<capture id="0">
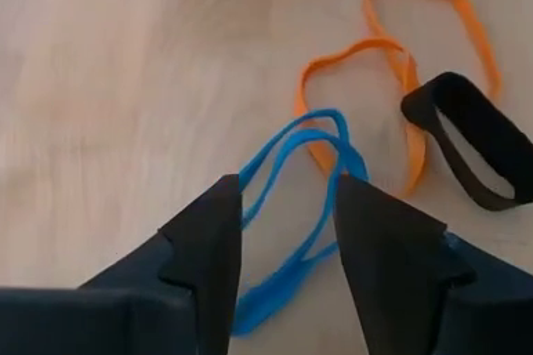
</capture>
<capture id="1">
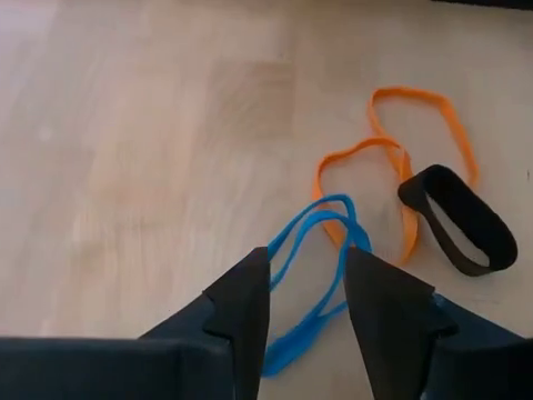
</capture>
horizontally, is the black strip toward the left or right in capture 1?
Right
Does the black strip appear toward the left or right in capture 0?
Right
